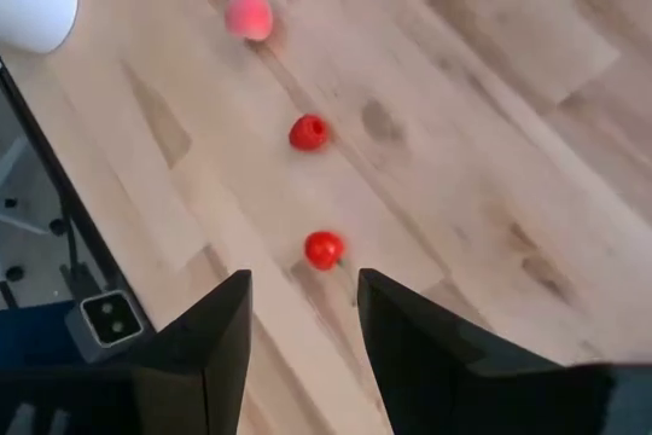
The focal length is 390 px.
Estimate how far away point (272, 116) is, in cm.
28.3
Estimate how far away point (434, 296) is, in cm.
24.1
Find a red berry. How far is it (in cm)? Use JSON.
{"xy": [309, 132], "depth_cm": 25.0}
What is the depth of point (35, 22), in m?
0.35
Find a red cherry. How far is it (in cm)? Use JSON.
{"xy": [326, 248], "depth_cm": 25.0}
